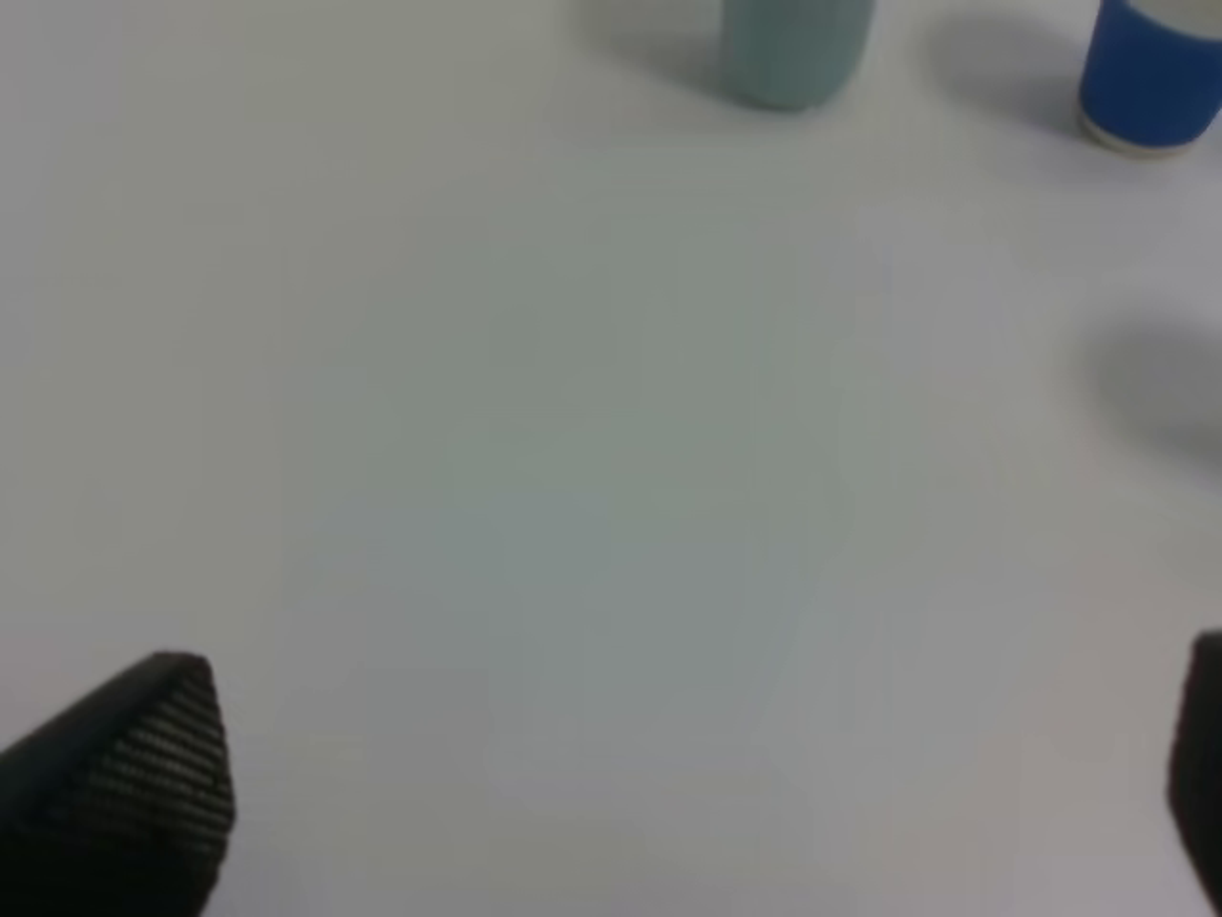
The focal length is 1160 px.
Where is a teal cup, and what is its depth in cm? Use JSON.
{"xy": [787, 44], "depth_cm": 44.0}
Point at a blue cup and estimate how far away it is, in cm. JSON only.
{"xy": [1154, 71], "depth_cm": 41.2}
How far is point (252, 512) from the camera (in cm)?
34.7
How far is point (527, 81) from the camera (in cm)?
48.4
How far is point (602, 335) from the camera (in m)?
0.394
